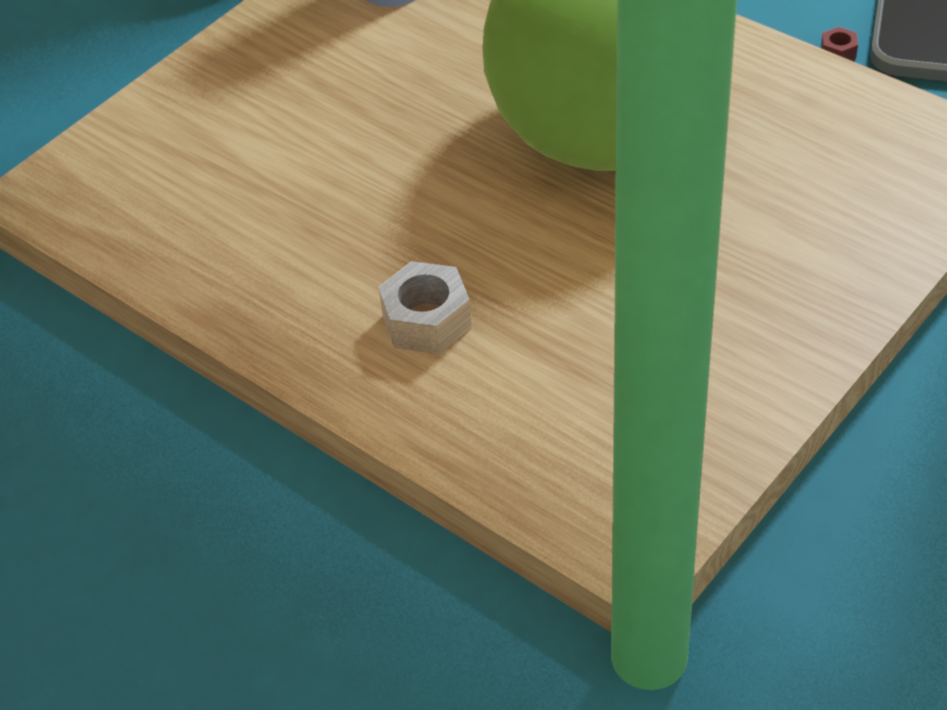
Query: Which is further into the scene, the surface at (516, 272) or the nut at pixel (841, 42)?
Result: The nut at pixel (841, 42)
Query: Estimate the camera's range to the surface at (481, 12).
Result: 636 mm
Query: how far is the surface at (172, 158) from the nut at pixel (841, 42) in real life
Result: 255 mm
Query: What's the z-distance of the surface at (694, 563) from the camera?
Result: 421 mm
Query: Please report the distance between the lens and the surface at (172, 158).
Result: 590 mm
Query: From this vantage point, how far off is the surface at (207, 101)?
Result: 610 mm
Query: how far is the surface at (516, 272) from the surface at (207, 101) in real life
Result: 147 mm
